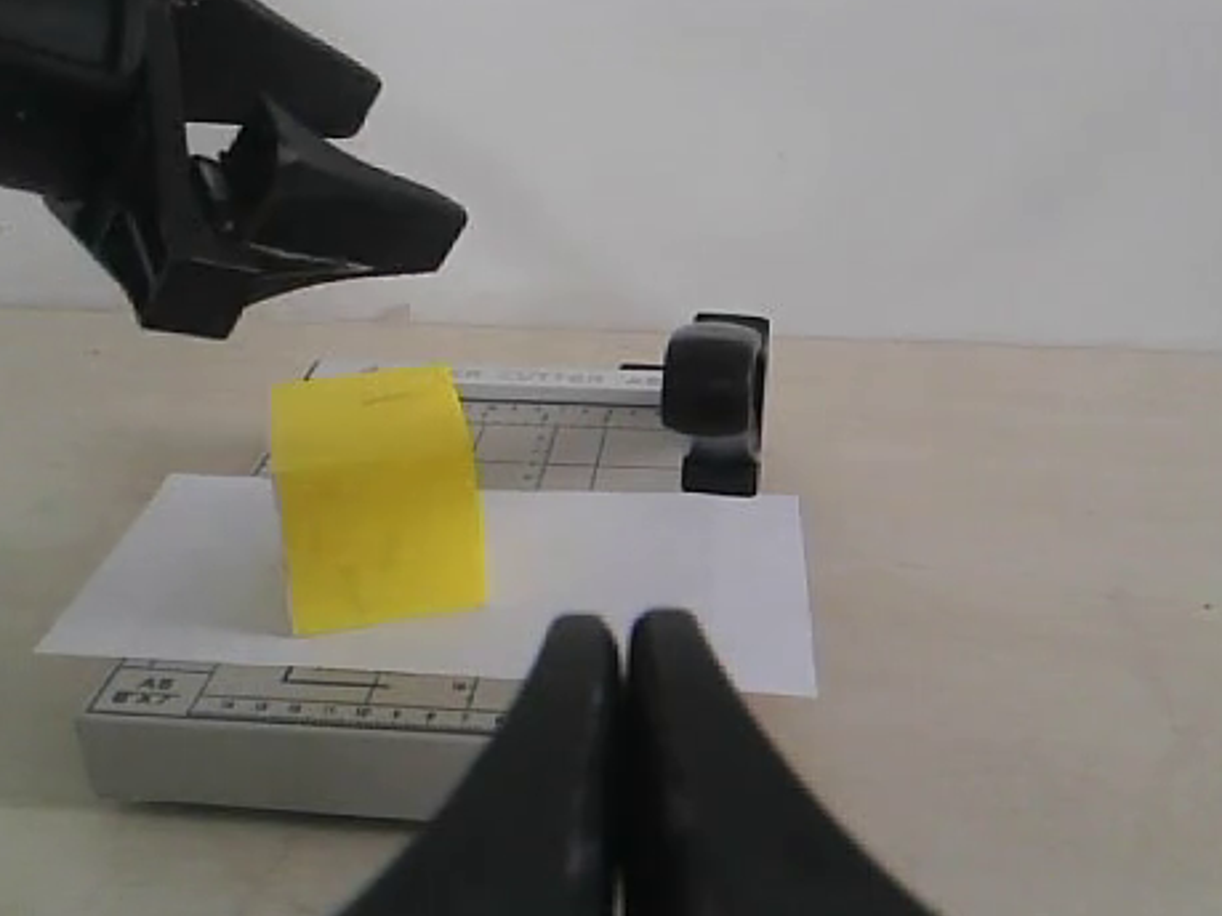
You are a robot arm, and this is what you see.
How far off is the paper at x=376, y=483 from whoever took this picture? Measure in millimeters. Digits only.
402
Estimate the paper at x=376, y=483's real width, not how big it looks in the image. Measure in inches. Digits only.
2.4
